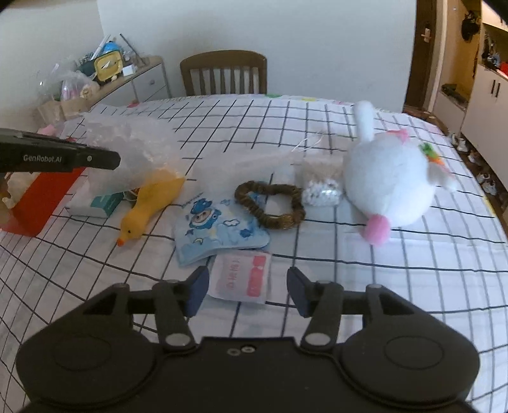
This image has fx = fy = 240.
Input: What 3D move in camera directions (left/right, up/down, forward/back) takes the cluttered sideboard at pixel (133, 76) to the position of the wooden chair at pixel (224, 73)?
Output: right: 38.7 cm, up: 8.8 cm, forward: 19.1 cm
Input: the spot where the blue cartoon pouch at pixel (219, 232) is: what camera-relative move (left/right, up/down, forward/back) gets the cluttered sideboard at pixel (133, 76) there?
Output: right: 48.3 cm, down: 63.5 cm, back: 59.5 cm
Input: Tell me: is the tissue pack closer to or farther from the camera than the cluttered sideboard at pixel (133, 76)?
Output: closer
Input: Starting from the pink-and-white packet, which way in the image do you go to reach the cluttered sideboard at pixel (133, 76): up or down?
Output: up
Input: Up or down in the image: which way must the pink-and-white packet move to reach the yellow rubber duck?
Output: up
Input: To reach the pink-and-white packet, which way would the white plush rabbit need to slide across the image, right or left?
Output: left
